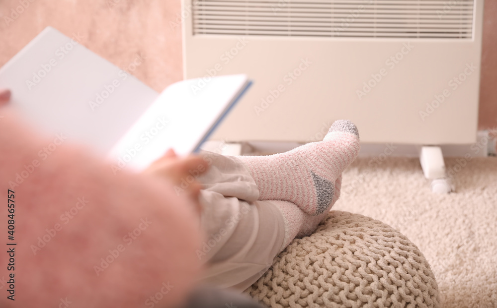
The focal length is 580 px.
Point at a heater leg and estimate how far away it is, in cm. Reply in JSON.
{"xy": [434, 168], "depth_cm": 140.4}
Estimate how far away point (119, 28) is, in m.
1.809
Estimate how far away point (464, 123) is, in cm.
146.4
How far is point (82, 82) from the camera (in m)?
0.745
